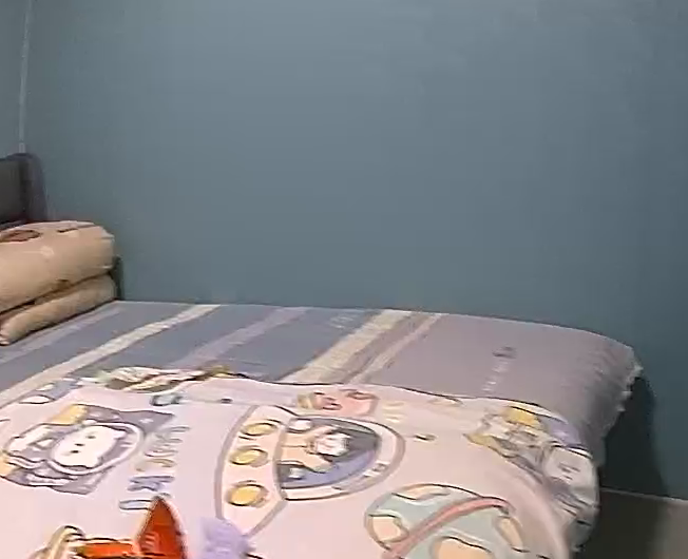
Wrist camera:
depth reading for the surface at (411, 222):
1.8 metres
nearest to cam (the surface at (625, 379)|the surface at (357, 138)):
the surface at (625, 379)
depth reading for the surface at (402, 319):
1.8 metres
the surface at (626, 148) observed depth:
1.5 metres
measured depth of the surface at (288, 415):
0.9 metres
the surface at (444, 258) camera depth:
1.8 metres
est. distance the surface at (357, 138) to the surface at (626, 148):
0.8 metres
